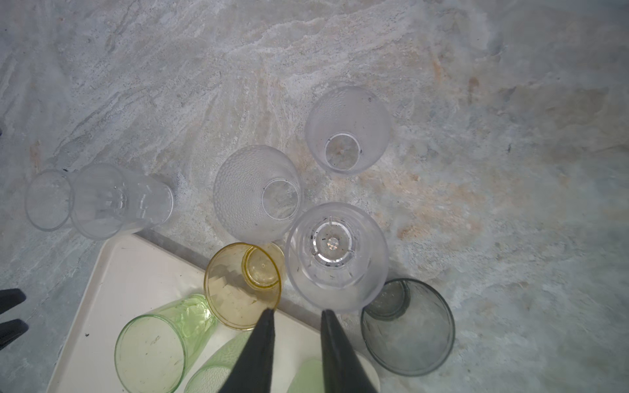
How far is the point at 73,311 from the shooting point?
311mm

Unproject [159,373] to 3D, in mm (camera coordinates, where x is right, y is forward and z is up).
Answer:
(-130, 207, -156)

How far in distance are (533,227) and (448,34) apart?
0.230 meters

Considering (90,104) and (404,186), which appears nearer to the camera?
(404,186)

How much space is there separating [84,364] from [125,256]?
149 mm

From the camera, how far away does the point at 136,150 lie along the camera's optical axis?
0.312 m

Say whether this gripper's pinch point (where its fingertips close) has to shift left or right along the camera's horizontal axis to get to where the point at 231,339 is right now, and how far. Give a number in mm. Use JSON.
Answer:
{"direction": "left", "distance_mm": 77}

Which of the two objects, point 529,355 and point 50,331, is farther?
point 50,331

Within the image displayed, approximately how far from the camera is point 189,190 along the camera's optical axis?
29.9 cm

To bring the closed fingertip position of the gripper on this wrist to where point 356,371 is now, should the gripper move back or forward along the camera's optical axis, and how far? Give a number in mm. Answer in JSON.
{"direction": "back", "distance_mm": 32}

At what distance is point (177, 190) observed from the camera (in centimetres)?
30.1

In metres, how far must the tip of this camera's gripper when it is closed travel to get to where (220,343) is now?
0.240

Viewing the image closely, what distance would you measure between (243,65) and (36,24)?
0.354 meters

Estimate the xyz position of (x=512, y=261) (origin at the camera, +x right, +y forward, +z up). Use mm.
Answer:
(237, 244, -68)

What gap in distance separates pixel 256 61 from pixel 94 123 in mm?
254

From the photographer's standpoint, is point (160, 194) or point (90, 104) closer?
point (160, 194)

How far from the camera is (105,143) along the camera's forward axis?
32.0cm

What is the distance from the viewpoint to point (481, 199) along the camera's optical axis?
251mm

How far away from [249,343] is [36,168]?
467 mm

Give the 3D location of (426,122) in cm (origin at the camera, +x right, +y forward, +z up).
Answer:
(15.4, 26.4, 8.2)

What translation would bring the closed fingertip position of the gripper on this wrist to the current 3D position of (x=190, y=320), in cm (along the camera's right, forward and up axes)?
(-10.9, 13.4, -7.0)

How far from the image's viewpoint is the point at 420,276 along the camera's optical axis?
0.255 metres

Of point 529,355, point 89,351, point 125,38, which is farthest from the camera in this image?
point 125,38

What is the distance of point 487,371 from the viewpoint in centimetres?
24.1

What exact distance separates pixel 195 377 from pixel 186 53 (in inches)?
14.32

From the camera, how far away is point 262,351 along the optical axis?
0.230 feet

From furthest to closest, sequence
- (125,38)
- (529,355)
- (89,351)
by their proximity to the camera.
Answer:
(125,38), (89,351), (529,355)
